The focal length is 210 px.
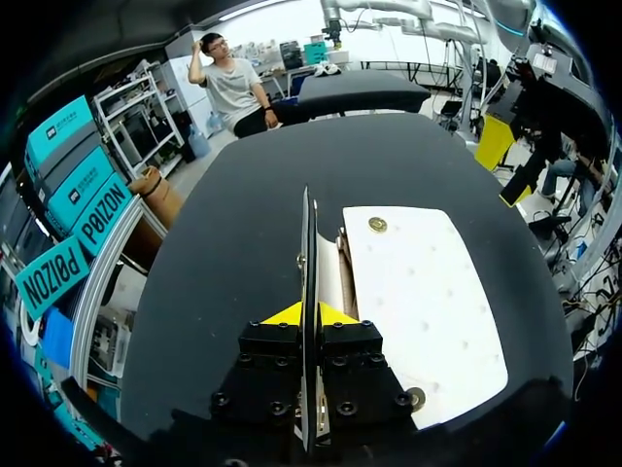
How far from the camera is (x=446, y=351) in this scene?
0.316 ft

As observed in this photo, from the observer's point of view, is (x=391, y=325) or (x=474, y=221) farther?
(x=474, y=221)

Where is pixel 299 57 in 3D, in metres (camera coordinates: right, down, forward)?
(-0.218, -3.521, 3.072)

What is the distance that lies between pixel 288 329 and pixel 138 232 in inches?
51.71

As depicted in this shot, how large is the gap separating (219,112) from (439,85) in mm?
4804

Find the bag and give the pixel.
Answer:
(422,292)

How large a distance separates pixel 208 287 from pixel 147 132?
3257 millimetres

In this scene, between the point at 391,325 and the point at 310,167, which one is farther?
the point at 310,167

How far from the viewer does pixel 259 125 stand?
1.290 meters

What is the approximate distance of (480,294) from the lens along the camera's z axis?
12.1cm

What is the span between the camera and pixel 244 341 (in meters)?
0.075

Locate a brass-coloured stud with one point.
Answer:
(377, 225)

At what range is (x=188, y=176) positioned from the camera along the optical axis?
252.4 cm

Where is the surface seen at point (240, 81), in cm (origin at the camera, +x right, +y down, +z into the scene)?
(-52.0, -111.4, 116.3)

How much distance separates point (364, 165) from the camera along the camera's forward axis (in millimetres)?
368

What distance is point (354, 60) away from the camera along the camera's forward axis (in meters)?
3.084

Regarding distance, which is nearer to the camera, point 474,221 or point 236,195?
point 474,221

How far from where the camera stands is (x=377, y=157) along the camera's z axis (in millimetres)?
380

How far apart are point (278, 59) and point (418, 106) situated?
3.995 m
